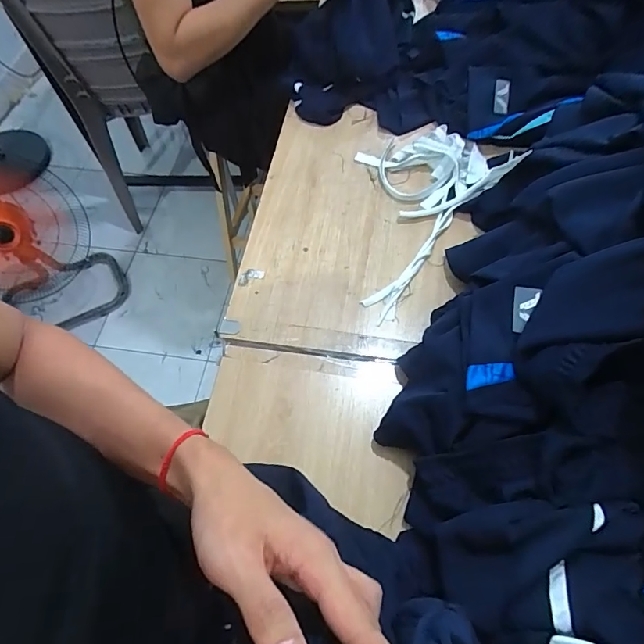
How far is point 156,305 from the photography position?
5.385ft

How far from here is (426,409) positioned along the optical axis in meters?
0.458

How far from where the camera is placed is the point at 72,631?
27.1 cm

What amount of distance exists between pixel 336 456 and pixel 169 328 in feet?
3.951

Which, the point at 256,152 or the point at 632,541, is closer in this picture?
the point at 632,541

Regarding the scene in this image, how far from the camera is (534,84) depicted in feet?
2.415

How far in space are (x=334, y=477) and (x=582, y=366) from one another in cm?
28.2

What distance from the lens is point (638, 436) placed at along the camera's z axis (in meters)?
0.373

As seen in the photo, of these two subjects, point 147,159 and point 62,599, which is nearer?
point 62,599

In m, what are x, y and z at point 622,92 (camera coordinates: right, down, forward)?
(0.362, -0.276, 0.523)

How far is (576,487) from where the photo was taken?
1.293 feet

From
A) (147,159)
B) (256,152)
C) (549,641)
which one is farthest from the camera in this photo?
(147,159)

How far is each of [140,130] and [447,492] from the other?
2.162 metres

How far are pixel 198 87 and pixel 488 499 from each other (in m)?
0.899

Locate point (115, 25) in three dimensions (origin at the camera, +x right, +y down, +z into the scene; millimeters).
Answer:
(-544, -781, 1144)

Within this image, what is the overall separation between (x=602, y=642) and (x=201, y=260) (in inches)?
63.51

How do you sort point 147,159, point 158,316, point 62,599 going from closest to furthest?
point 62,599 → point 158,316 → point 147,159

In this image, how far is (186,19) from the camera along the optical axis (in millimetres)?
718

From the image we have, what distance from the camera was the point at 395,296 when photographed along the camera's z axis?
0.606 meters

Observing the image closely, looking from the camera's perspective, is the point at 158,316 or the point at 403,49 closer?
the point at 403,49

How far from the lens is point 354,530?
43.8 cm

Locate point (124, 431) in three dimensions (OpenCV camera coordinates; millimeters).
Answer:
(-149, 82, 328)

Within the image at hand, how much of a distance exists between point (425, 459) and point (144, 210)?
6.402ft
